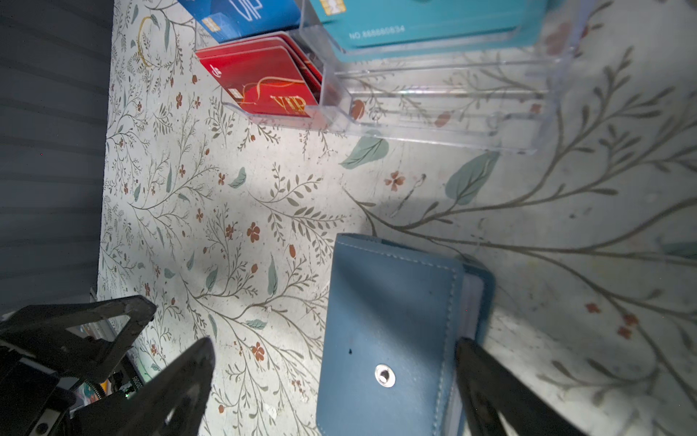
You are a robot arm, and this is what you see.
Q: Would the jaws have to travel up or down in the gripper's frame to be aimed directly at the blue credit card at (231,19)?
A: up
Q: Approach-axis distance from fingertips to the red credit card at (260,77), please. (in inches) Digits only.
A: 4.3
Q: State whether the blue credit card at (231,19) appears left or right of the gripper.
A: left
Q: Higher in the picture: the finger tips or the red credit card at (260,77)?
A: the red credit card at (260,77)
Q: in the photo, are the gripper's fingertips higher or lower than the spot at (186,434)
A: higher
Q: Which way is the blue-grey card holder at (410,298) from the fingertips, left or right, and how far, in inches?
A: right: 1.3
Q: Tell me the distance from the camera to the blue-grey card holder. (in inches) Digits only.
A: 4.0
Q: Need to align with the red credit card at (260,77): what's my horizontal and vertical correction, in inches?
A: left: 1.7; up: 3.5
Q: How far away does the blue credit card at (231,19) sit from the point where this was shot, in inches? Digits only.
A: 5.7
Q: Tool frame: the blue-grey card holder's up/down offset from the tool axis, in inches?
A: up: 0.5
